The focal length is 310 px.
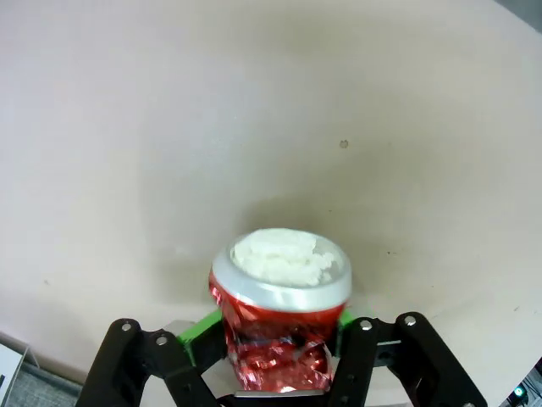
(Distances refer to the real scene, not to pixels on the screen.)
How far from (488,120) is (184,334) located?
0.170 metres

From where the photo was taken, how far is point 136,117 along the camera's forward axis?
0.406 feet

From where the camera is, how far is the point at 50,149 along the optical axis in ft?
0.419

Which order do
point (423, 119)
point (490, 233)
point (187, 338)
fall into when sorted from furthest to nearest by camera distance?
point (490, 233) → point (423, 119) → point (187, 338)

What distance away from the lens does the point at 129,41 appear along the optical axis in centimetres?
11.1

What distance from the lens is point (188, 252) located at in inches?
5.88

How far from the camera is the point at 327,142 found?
129 millimetres

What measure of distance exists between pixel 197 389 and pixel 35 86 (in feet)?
0.513

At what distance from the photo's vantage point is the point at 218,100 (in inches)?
4.81

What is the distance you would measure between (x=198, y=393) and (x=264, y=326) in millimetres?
36

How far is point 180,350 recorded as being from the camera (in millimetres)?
95

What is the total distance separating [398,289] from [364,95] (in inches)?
4.19

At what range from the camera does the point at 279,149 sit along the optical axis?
0.130 meters

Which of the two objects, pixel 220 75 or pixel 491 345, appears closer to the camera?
pixel 220 75

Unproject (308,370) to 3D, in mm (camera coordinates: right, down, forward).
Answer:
(15, 63, 110)

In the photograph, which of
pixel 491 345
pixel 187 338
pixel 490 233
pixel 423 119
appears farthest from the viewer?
pixel 491 345

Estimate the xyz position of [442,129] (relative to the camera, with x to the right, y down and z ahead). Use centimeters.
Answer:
(8.0, -3.8, 12.6)

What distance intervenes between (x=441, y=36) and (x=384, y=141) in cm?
5.8

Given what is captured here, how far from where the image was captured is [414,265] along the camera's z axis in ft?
0.506

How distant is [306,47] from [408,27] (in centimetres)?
4.7

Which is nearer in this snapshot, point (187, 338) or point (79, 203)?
point (187, 338)

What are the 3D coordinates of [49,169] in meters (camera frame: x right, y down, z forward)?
(-0.117, -0.021, 0.132)
